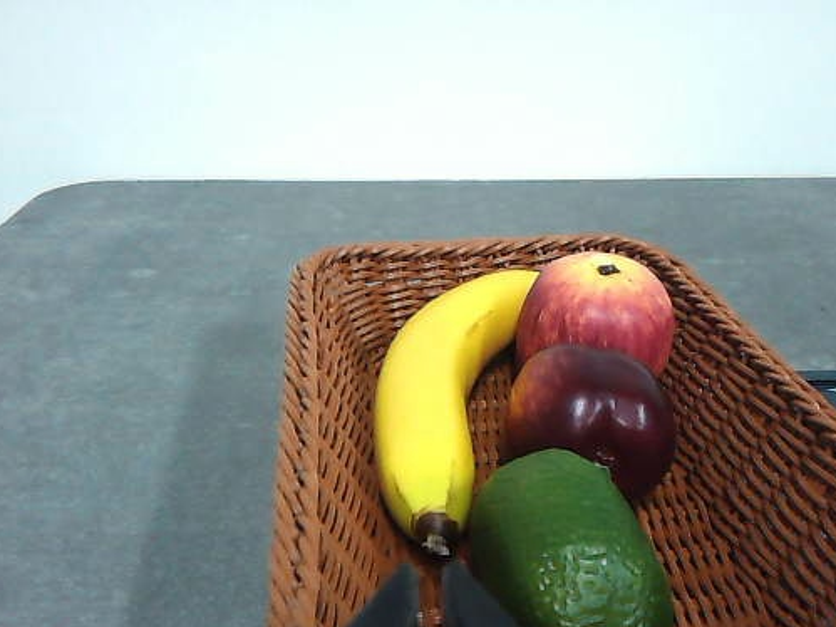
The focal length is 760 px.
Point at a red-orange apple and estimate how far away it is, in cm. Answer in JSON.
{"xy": [597, 307], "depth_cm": 32.3}
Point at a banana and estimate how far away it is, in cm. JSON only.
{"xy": [433, 404], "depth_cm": 29.9}
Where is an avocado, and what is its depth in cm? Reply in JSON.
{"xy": [575, 567], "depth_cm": 20.2}
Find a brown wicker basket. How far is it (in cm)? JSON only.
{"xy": [322, 503], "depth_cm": 22.5}
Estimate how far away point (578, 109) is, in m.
0.684
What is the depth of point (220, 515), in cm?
31.5
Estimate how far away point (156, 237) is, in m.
0.576
